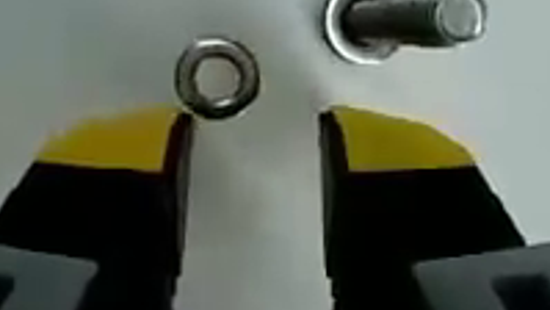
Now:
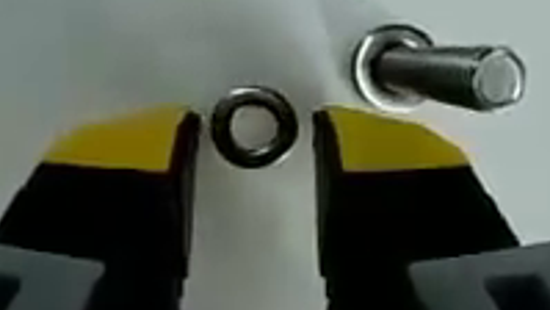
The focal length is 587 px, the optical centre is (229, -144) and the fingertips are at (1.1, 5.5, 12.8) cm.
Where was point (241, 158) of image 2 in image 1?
[205, 108]
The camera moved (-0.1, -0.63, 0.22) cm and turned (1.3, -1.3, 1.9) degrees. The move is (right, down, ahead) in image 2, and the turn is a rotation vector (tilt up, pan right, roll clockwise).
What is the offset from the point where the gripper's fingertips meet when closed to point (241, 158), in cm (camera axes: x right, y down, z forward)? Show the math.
Match in image 1: (205, 108)
Lens distortion: too large to triangulate
Depth by eye ≈ 11.8 cm
Right of the camera ≈ 0.3 cm
Down from the camera ≈ 6.7 cm
Offset = (right, down, depth) − fingertips = (0.3, 6.7, 11.8) − (1.1, 5.5, 12.8) = (-0.8, 1.2, -1.0) cm
Between the fingers? maybe
